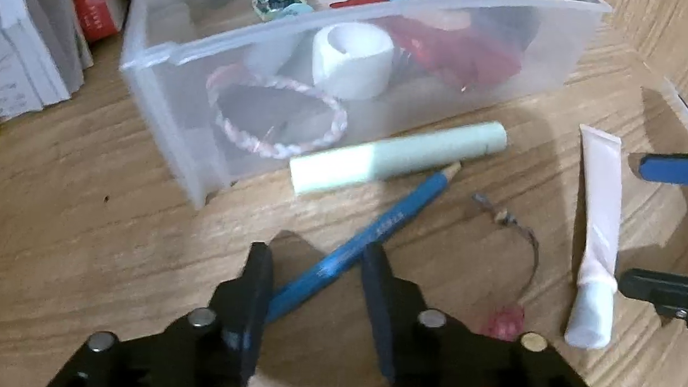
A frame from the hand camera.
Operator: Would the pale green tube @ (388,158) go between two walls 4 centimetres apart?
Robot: yes
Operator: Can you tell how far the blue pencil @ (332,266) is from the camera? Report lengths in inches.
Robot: 4.9 inches
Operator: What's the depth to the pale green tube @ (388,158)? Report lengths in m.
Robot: 0.143 metres
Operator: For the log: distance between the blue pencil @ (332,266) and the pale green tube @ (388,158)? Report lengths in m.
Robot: 0.051 metres
